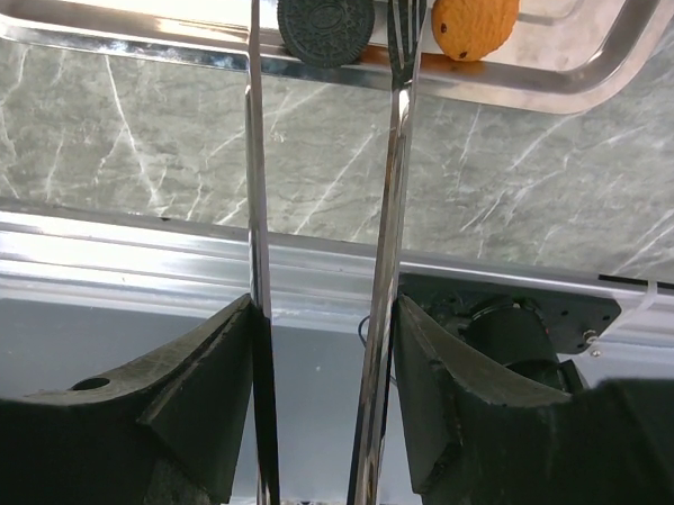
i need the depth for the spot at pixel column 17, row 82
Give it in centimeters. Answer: 23.9 centimeters
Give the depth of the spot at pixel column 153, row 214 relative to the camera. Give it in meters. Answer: 0.301 meters
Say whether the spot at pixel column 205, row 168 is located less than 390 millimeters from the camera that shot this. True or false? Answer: true
